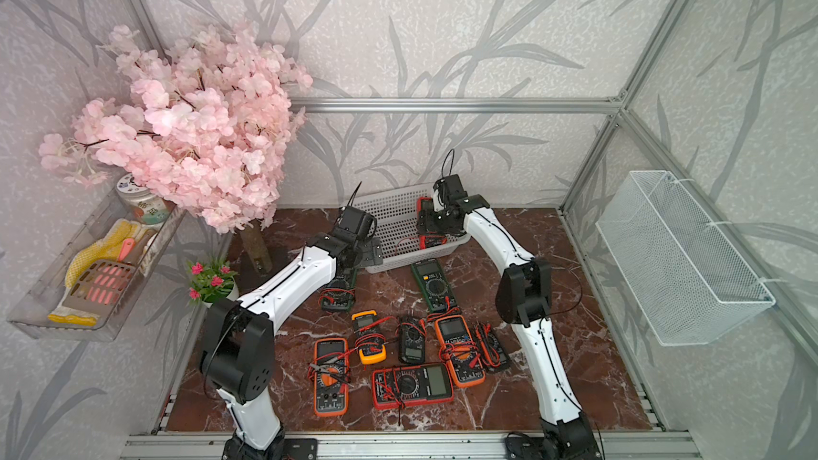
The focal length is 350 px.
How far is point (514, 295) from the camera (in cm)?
67.0
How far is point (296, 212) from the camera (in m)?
1.231
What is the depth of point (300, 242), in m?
1.143
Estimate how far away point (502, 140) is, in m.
1.076
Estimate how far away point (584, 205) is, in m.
1.190
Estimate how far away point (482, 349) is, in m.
0.870
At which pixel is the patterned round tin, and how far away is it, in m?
(155, 211), 0.737 m
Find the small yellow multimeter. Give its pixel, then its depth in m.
(373, 351), 0.858 m
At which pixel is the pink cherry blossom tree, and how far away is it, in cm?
(204, 121), 53.3 cm
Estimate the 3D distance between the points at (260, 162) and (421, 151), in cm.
62.4
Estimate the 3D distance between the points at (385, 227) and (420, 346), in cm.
42.8
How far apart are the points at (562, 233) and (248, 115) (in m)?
1.008
